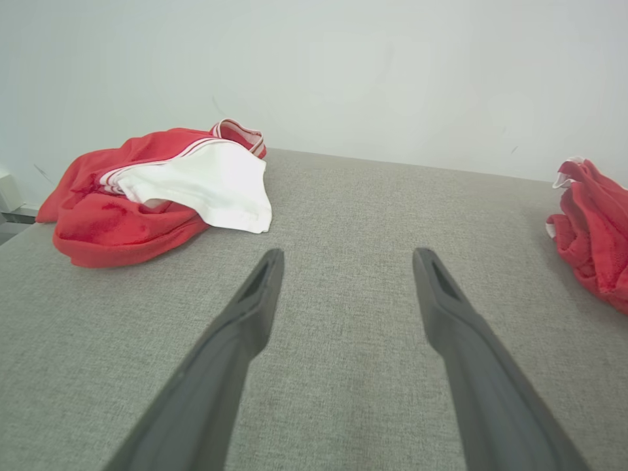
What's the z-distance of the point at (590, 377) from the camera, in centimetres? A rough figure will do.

18 cm

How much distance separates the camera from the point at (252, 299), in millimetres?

86 mm

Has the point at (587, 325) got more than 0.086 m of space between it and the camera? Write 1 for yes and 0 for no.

1

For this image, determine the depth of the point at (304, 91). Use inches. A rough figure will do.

24 in

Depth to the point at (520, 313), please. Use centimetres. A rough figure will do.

22 cm

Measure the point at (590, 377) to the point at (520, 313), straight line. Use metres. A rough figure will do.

0.06 m

